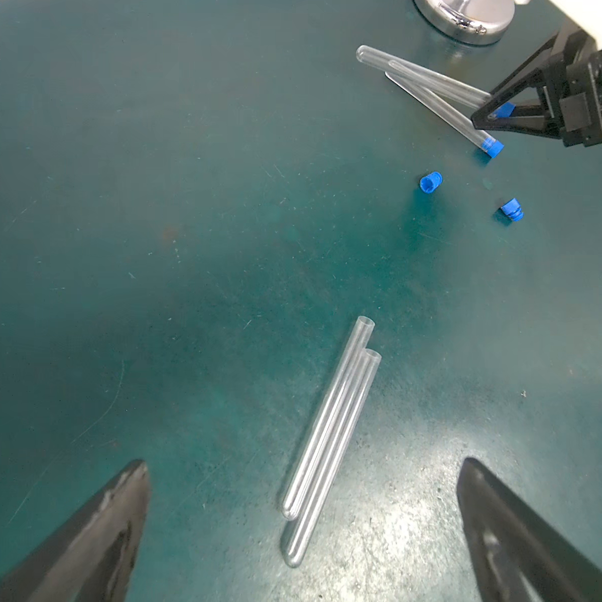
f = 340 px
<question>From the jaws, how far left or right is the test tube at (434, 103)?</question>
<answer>right: 16.0 cm</answer>
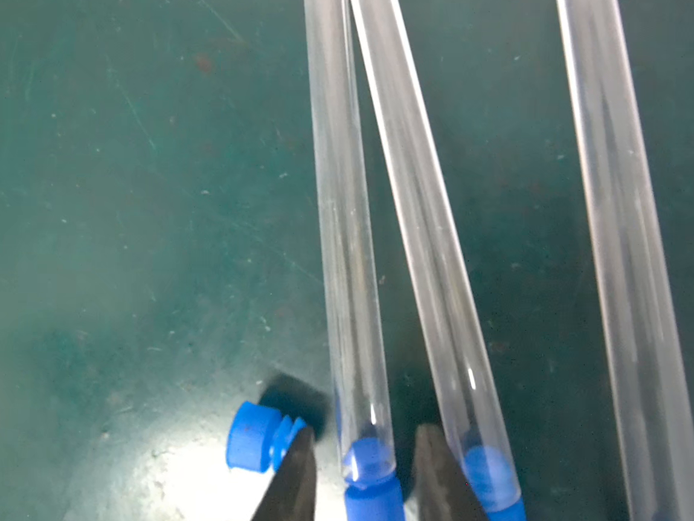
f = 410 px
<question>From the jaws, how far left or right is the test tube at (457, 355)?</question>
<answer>right: 2.5 cm</answer>
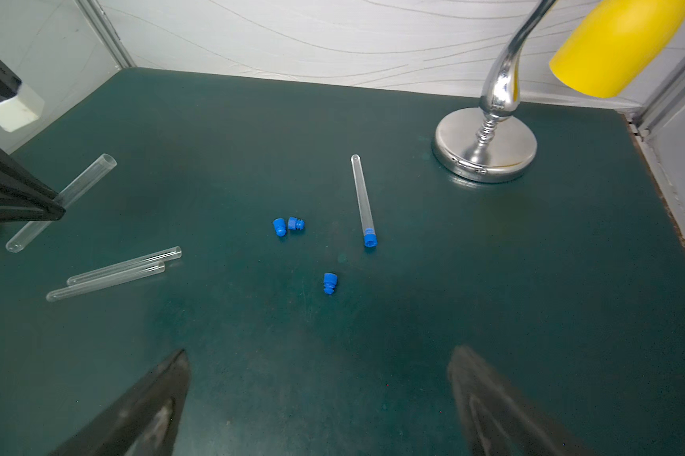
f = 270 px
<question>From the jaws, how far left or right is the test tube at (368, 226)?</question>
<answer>right: 6.6 cm</answer>
